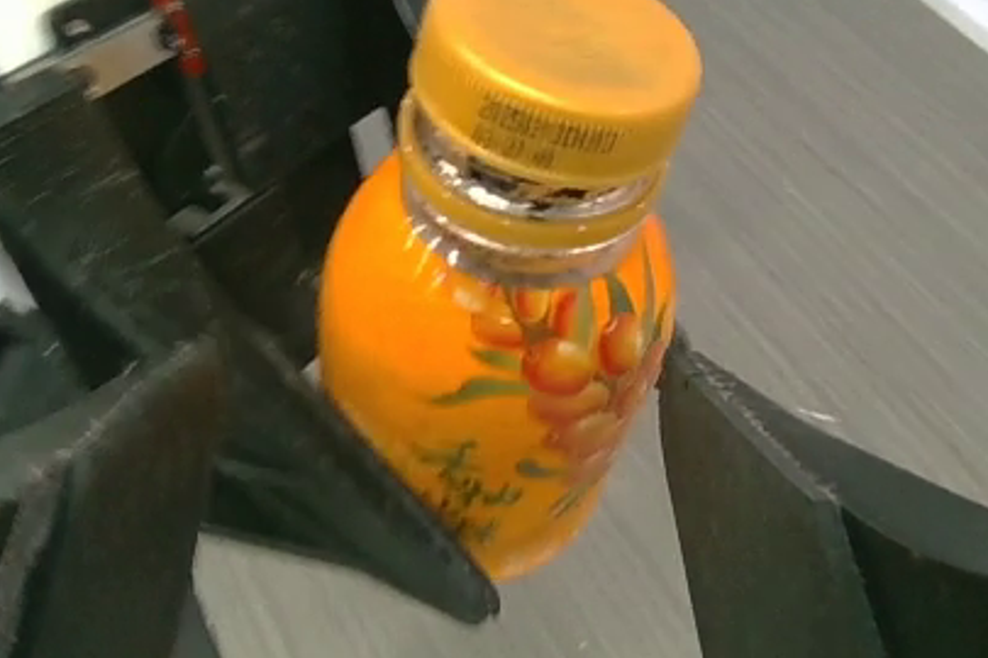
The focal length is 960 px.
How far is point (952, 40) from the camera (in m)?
0.762
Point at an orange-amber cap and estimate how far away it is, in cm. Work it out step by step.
Position in the image: (552, 69)
Opposite edges: (422, 27), (686, 114)
Size in pixels = √((686 − 422)² + (114 − 27)²) = 278 px
Physical size ≈ 3.6 cm
Depth = focal length × physical size ÷ size in pixels = 960 × 3.6 ÷ 278 = 12.4 cm
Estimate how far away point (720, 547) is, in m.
0.115
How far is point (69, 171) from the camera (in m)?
0.152
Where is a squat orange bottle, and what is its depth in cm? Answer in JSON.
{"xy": [496, 279], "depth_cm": 13.9}
